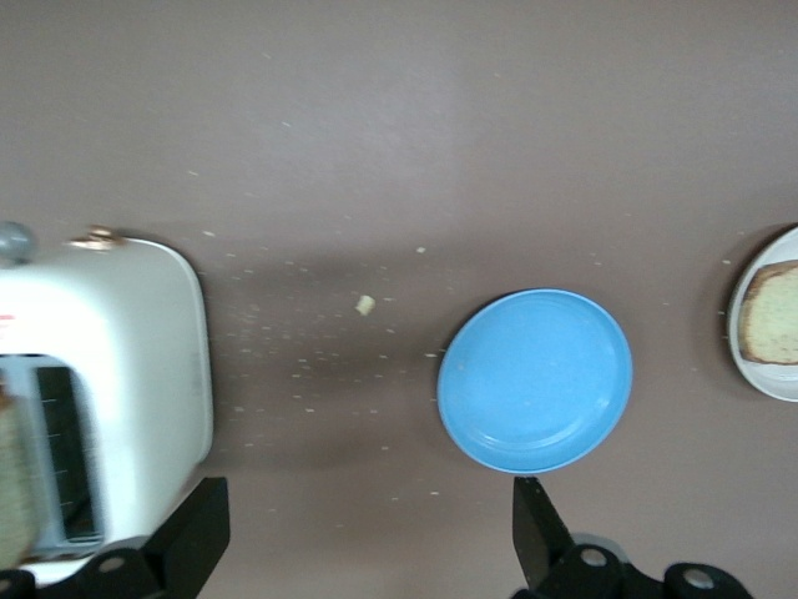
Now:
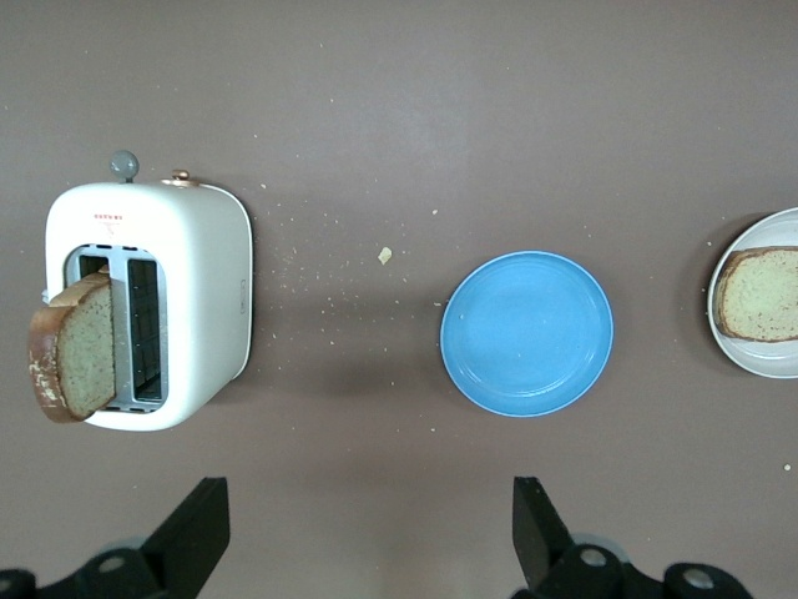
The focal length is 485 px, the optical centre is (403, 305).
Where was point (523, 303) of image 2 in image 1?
[528, 346]
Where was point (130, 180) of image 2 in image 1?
[23, 260]
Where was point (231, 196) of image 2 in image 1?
[168, 251]
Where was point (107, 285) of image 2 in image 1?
[7, 406]
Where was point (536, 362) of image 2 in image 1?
[546, 409]
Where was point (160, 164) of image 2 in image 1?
[70, 215]
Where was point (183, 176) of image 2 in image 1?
[102, 234]
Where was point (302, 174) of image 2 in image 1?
[256, 215]
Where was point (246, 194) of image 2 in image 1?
[187, 244]
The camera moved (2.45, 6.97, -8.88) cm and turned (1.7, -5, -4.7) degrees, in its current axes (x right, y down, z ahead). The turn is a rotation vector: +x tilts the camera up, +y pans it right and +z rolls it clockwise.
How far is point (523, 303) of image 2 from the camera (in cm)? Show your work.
In image 1: (528, 346)
Lens distortion: small
With the camera's turn undone = (528, 346) rotated by (-1.7, 5, 4.7) degrees = (570, 374)
Disparity in y = 374 - 303 = 71 px
Pixels from centre = 374 - 305 = 69 px
Depth = (focal length × move down - pixels from centre × move ahead) / disparity = (485 × 6.97 - 69 × (-8.88)) / 71 = (3380.45 - (-612.72)) / 71 = 3993.17 / 71 = 56.2 cm
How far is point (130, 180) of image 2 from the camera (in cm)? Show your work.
In image 1: (23, 260)
Lens distortion: small
With the camera's turn undone = (23, 260) rotated by (-1.7, 5, 4.7) degrees = (92, 249)
Disparity in y = 249 - 180 = 69 px
Pixels from centre = 249 - 305 = -56 px
Depth = (focal length × move down - pixels from centre × move ahead) / disparity = (485 × 6.97 - (-56) × (-8.88)) / 69 = (3380.45 - 497.28) / 69 = 2883.17 / 69 = 41.8 cm
